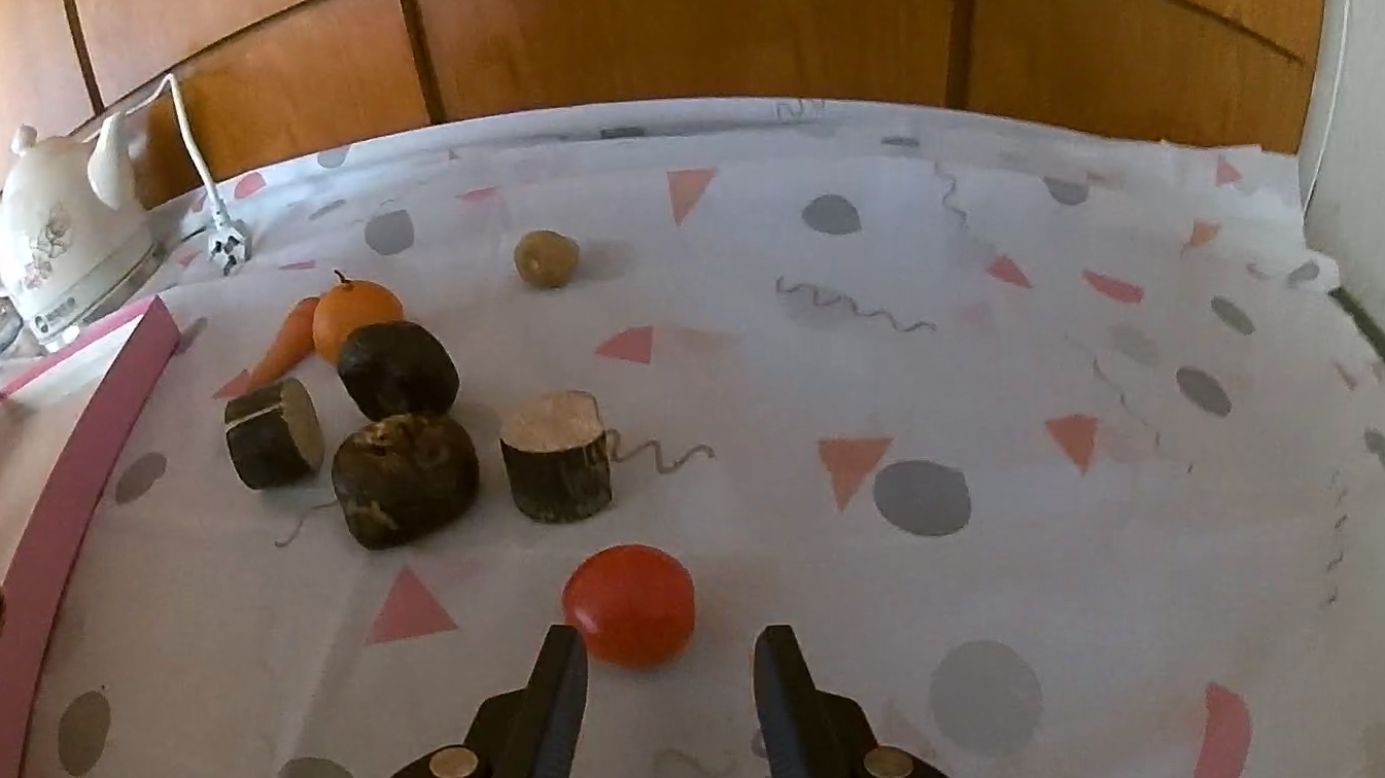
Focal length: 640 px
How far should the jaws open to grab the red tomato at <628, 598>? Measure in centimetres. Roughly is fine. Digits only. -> 3
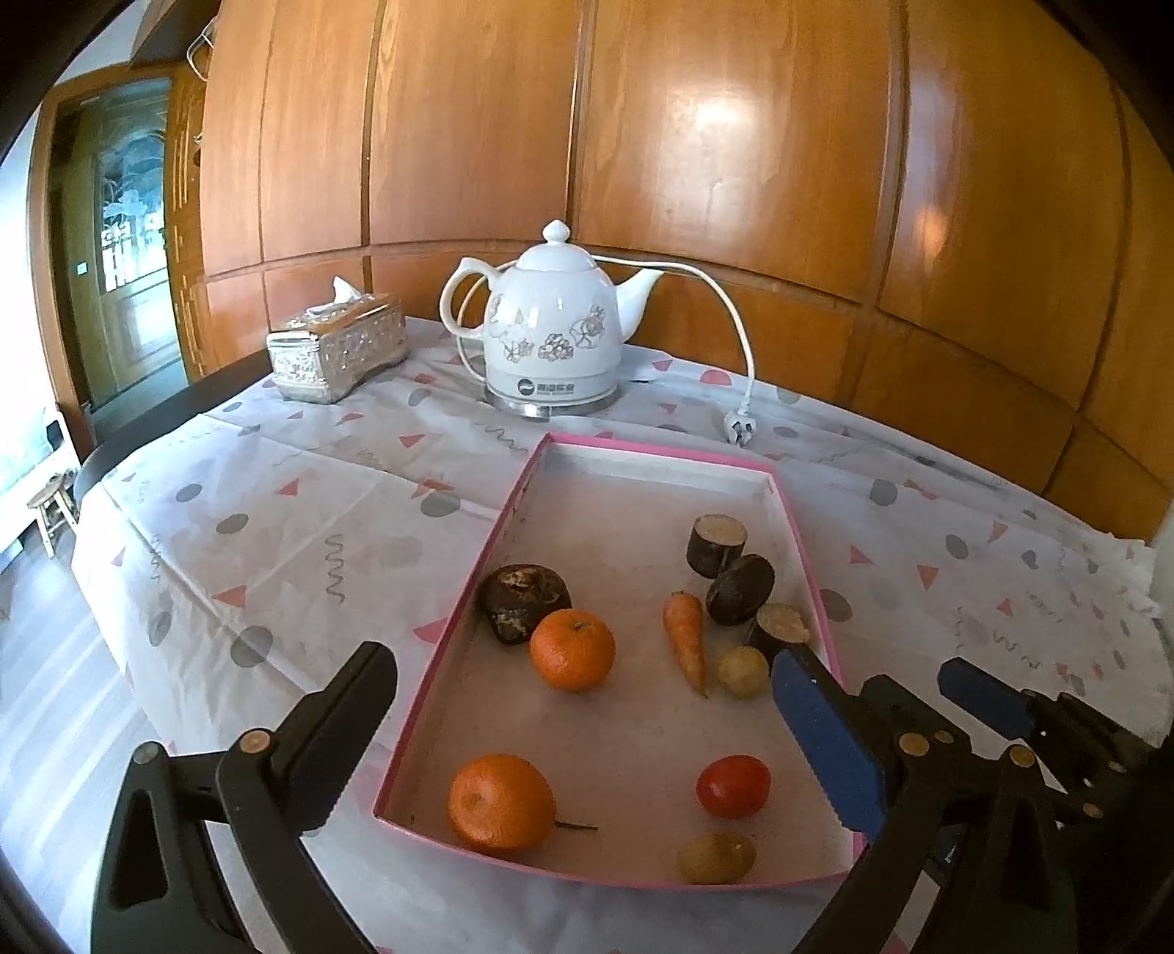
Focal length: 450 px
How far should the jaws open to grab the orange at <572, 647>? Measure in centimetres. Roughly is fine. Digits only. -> 4
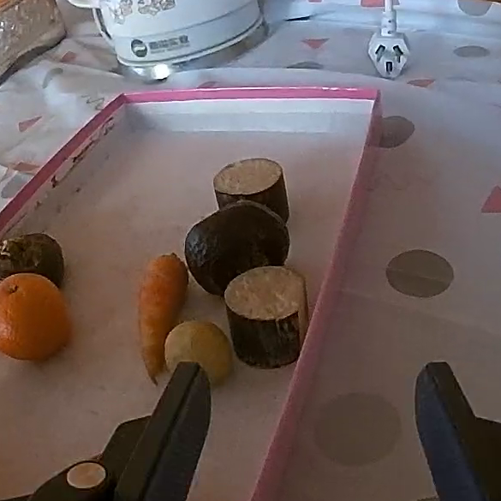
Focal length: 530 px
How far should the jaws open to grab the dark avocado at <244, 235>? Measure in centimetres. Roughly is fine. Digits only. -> 3
